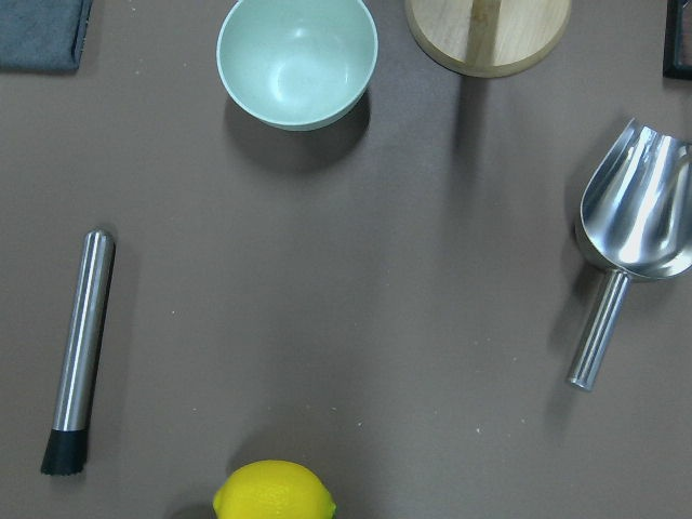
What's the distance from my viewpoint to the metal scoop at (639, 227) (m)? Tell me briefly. 0.402 metres.
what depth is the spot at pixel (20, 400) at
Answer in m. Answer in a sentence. It's roughly 0.442 metres from the lens.
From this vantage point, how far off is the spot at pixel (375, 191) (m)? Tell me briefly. 0.447 metres or so.
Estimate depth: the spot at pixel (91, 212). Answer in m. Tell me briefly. Maybe 0.464 metres.
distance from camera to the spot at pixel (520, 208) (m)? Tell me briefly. 0.436 metres from the camera.
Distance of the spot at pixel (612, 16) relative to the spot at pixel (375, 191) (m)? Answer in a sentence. The distance is about 0.271 metres.
